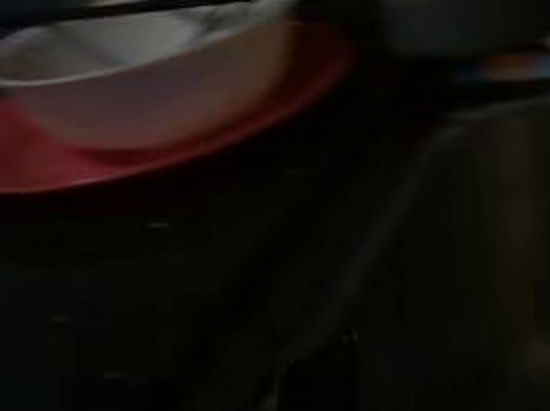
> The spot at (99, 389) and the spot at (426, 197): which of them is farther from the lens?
The spot at (426, 197).
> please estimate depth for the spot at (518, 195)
43.5 centimetres.
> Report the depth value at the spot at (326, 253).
32.6 centimetres.
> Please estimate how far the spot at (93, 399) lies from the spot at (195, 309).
4.7 centimetres.
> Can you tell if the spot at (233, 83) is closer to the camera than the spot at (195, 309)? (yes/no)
No.
